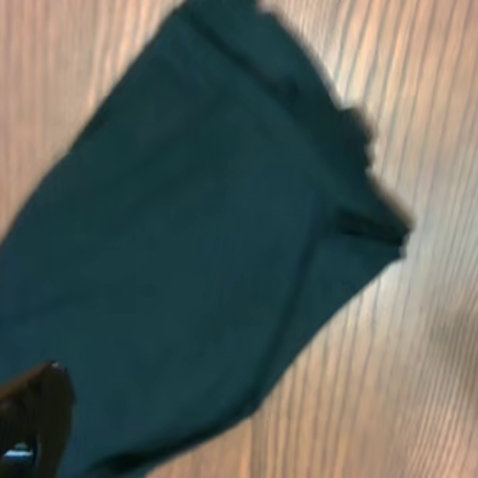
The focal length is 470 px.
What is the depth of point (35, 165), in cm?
35.4
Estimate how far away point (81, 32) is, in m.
0.325
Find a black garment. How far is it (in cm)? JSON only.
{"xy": [204, 229], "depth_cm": 32.8}
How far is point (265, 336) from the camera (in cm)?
33.7
